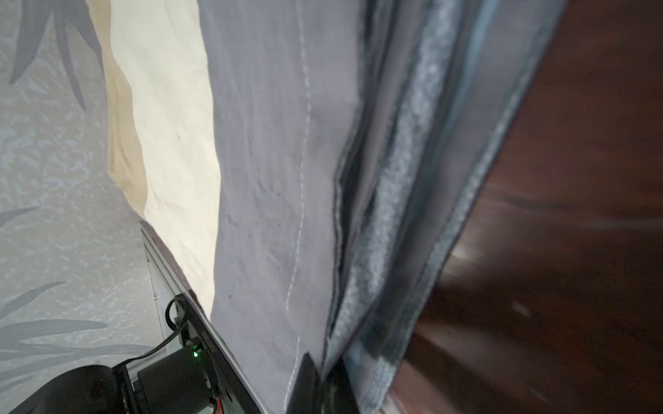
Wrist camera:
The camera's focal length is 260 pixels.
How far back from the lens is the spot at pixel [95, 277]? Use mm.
466
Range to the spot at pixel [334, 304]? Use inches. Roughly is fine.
4
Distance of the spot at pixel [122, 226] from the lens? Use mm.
472
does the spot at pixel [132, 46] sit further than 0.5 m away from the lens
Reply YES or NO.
NO
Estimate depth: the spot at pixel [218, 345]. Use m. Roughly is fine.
0.27
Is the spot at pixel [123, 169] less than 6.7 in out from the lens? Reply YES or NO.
NO
